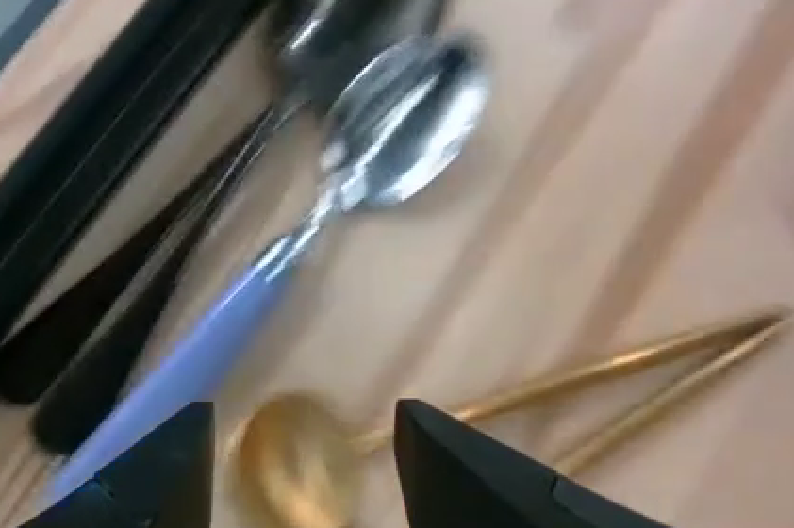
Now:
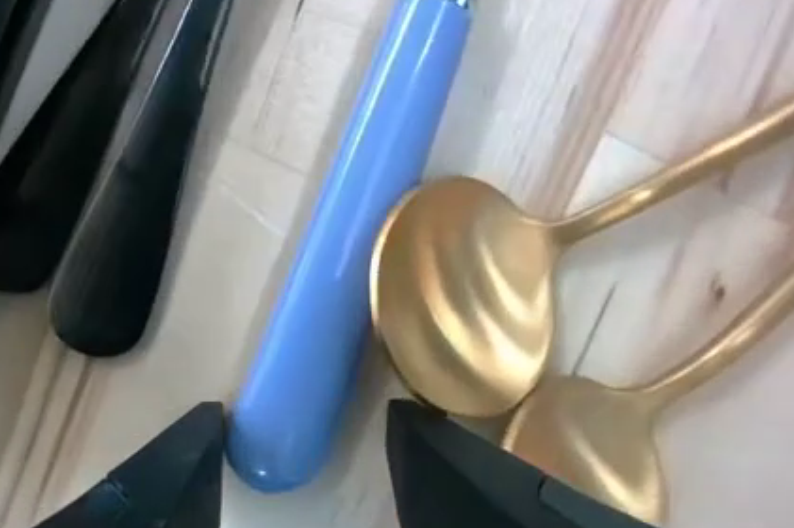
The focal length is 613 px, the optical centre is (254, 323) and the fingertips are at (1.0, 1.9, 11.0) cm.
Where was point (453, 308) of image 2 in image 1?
[283, 479]
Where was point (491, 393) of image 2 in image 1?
out of view
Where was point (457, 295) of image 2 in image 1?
[290, 470]
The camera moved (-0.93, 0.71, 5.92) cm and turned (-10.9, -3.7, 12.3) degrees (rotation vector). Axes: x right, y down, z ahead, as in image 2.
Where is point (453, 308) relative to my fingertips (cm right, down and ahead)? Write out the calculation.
Same point in image 1: (283, 479)
Lens distortion: small
Corrected for the turn = (283, 479) rotated by (10.9, 3.7, -12.3) degrees = (341, 347)
Shift in x = 341 − 453 = -112 px
Pixels from centre = 341 − 254 = 87 px
Depth = (focal length × move right − pixels from centre × move ahead) / shift = (613 × (-0.93) − 87 × 5.92) / (-112) = (-570.09 − 515.04) / (-112) = -1085.13 / (-112) = 9.7 cm
Right of the camera = (x − centre x) × depth / focal length = (453 − 254) × 9.7 / 613 = 3.1 cm
Down from the camera = (y − centre y) × depth / focal length = (308 − 323) × 9.7 / 613 = -0.2 cm
Offset = (right, down, depth) − fingertips = (3.1, -0.2, 9.7) − (1.0, 1.9, 11.0) = (2.1, -2.1, -1.3) cm
Would the fingertips close on that exact spot? no
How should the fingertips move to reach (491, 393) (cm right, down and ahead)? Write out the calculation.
Same point in image 1: out of view, so can't triangulate
Estimated depth ≈ 9.8 cm
Right of the camera = (x − centre x) × depth / focal length = (491 − 254) × 9.8 / 613 = 3.8 cm
Down from the camera = (y − centre y) × depth / focal length = (393 − 323) × 9.8 / 613 = 1.1 cm
Offset = (right, down, depth) − fingertips = (3.8, 1.1, 9.8) − (1.0, 1.9, 11.0) = (2.8, -0.8, -1.2) cm
Would the fingertips close on that exact spot? maybe
